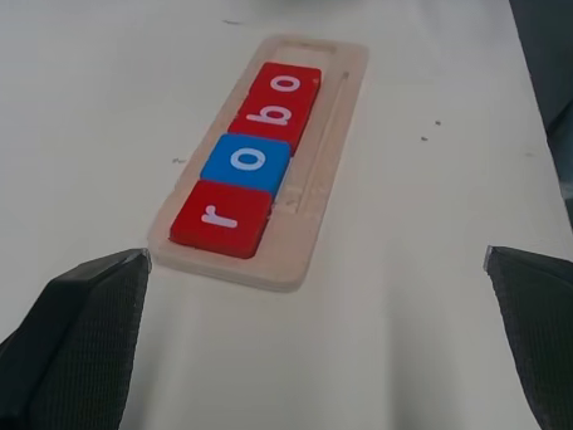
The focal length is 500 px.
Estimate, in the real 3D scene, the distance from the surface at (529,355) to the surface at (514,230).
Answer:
About 131 millimeters.
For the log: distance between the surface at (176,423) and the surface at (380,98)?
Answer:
approx 194 millimeters
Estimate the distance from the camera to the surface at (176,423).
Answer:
The depth is 150 millimeters.
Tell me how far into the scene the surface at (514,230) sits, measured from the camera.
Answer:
Roughly 207 millimeters from the viewpoint.
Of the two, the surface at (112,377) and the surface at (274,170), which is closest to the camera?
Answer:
It looks like the surface at (112,377) is nearer.
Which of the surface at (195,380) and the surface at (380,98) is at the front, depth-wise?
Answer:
The surface at (195,380) is closest.
